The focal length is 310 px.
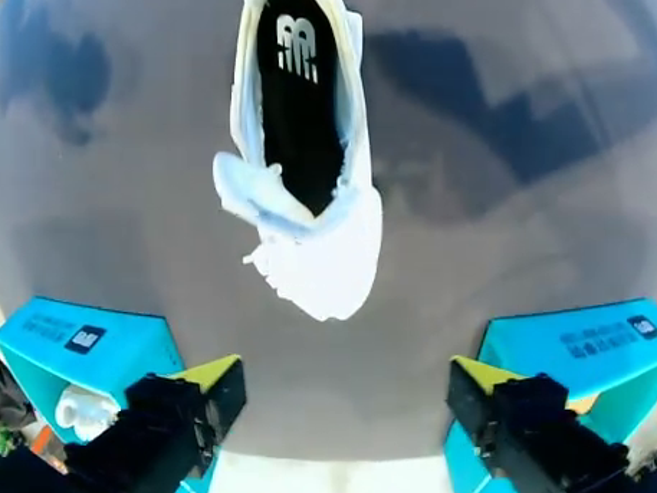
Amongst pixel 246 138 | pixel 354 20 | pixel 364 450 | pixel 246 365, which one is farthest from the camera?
pixel 364 450

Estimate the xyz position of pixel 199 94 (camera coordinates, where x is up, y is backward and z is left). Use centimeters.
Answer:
(14.5, -24.7, 12.6)

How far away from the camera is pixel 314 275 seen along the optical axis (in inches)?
9.44

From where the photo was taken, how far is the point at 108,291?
345 millimetres

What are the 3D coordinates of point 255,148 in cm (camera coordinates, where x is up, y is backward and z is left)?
(6.5, -19.1, 4.9)

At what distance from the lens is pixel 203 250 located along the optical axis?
1.015 ft

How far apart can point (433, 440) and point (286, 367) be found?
0.978ft

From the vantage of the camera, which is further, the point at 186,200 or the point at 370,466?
the point at 370,466

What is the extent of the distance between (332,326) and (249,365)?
0.133 m

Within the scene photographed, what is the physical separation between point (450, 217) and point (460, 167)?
0.166 feet

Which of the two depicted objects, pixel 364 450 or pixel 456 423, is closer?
pixel 456 423

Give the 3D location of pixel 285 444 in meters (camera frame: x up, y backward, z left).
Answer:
(-0.345, -0.446, 0.081)

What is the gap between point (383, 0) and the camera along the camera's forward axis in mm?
204

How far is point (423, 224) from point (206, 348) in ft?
1.012

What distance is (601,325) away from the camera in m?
0.268

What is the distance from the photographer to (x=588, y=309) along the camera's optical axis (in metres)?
0.305

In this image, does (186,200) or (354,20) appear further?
(186,200)

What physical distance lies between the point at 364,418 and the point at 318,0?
1.595 feet

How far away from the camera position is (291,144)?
23.2cm

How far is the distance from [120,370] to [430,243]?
1.177 ft

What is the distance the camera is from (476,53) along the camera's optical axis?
0.707 ft

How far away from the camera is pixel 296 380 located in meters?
0.373

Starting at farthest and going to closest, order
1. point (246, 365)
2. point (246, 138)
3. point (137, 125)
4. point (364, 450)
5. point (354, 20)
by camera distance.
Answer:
1. point (364, 450)
2. point (246, 365)
3. point (137, 125)
4. point (354, 20)
5. point (246, 138)
